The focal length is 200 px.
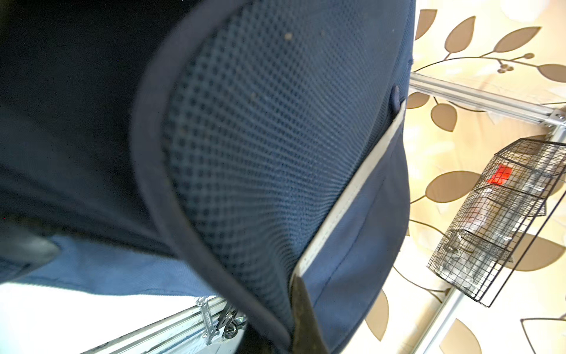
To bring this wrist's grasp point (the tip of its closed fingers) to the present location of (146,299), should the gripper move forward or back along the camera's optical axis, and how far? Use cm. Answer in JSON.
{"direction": "forward", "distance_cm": 12.6}

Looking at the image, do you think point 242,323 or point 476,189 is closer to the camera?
point 242,323

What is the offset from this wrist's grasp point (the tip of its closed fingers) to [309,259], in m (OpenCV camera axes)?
(0.014, -0.012, 0.006)

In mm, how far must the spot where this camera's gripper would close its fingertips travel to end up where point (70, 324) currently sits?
207

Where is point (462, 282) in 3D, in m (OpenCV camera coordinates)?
(0.396, 0.218, 0.435)

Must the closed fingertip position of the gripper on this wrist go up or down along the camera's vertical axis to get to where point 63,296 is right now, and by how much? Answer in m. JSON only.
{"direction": "down", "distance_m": 0.036}

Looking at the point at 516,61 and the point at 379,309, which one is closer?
the point at 516,61

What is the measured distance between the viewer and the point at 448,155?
0.62 metres

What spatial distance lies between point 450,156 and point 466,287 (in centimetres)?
36.6

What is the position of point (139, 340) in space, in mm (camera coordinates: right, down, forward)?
(-176, 188, 242)

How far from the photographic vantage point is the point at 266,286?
0.211ft

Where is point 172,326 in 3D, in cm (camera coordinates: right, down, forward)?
(-15.9, 20.1, 28.3)

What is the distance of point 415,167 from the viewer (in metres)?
0.66

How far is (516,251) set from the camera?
50.1 centimetres

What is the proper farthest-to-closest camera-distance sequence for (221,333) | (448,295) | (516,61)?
(448,295), (516,61), (221,333)

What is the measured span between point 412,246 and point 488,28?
549 mm

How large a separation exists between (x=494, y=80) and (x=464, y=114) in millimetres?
105

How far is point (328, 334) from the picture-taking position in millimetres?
125

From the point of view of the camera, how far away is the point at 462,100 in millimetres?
622

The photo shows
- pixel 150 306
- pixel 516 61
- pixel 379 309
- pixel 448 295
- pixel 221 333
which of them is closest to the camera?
pixel 150 306

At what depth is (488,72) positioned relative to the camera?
20.89 inches

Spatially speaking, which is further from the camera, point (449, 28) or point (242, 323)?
point (449, 28)

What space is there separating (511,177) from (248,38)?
2.248 feet

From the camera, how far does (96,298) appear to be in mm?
175

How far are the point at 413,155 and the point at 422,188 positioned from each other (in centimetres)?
10.6

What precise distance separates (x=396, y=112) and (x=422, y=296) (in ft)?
2.13

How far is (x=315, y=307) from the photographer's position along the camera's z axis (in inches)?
4.90
